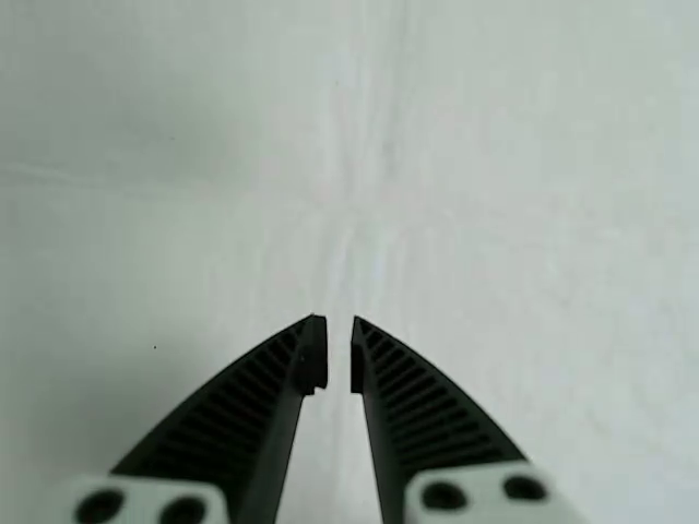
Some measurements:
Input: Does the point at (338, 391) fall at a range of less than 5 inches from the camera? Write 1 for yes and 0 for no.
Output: 0
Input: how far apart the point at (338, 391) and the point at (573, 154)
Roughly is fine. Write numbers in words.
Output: six inches
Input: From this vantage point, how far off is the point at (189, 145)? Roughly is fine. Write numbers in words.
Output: nine inches
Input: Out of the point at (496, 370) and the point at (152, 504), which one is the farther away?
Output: the point at (496, 370)
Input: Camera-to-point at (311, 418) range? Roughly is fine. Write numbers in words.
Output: nine inches
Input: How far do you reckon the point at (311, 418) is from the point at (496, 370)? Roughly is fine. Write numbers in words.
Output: three inches
